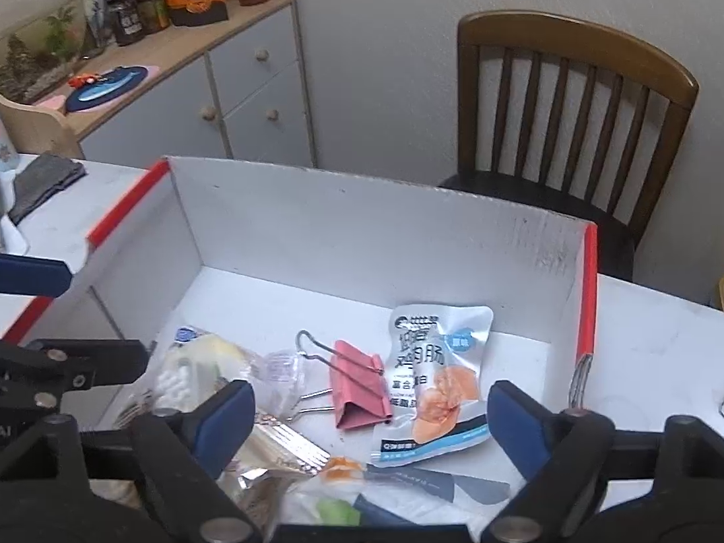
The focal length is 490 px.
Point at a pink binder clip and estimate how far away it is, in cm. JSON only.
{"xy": [361, 382], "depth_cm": 28.4}
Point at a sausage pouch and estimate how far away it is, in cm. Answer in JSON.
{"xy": [440, 372], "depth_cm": 28.9}
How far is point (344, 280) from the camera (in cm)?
34.1
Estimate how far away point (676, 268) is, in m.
1.02
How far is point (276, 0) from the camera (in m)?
0.90
